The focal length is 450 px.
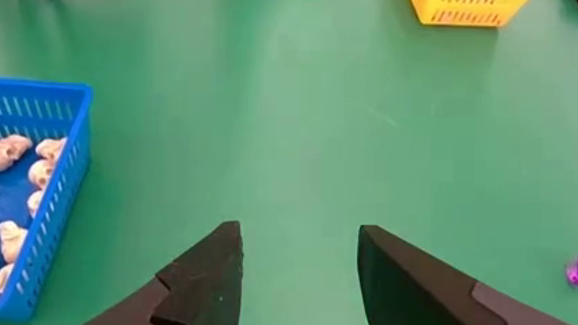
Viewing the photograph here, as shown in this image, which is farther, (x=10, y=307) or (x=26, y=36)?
(x=26, y=36)

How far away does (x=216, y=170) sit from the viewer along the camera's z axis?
0.324 meters

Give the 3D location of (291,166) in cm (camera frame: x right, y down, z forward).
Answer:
(0.1, 0.3, 33.5)

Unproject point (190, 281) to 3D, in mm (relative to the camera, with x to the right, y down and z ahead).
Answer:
(-16, 20, 73)

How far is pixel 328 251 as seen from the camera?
0.295 meters

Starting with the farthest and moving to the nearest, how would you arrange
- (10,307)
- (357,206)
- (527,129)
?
1. (527,129)
2. (357,206)
3. (10,307)

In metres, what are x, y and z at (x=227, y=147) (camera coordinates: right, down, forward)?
(-0.048, -0.011, 0.339)

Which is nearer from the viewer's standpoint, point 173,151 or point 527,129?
point 173,151

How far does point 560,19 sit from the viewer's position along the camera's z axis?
0.504 m

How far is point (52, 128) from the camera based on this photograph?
30.1 centimetres

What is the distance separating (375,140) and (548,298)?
158 millimetres

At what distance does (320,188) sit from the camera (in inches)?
12.82

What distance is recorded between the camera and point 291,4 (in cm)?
46.5

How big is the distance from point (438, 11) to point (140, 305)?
0.456m

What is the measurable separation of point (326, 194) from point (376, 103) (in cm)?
10.9

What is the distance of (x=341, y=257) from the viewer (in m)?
0.294

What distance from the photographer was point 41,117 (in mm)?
295

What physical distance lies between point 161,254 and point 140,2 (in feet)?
0.926

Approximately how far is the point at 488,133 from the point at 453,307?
0.349 meters

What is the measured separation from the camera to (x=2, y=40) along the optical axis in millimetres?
386

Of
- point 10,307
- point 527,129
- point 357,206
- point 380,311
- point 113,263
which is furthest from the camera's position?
point 527,129

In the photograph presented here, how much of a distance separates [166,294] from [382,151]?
0.989 feet

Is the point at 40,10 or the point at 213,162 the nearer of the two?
the point at 213,162
